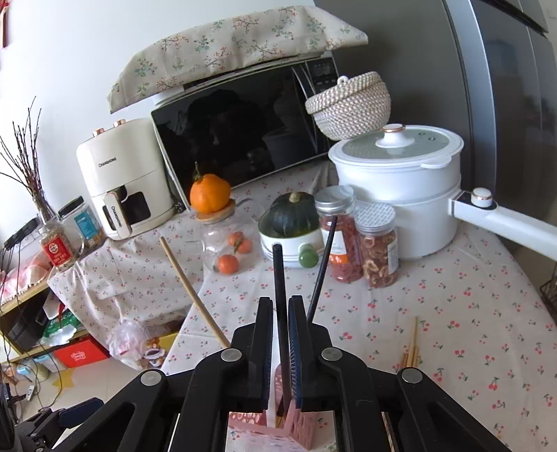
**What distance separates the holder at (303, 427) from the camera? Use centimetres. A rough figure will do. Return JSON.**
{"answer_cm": 19}

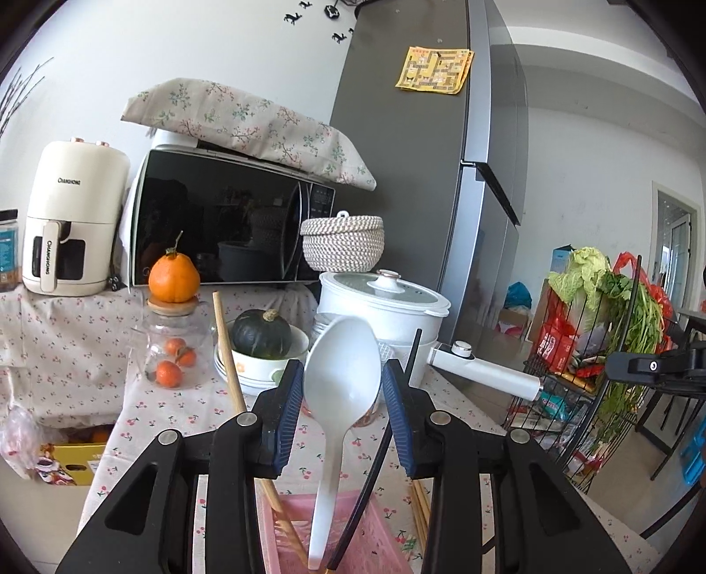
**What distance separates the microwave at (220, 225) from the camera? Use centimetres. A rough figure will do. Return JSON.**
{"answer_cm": 47}

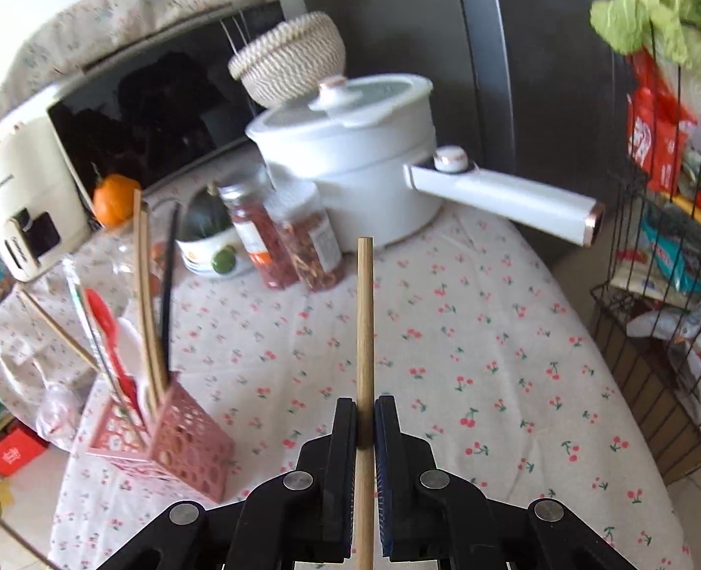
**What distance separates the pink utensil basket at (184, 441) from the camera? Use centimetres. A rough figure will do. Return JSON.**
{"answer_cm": 24}

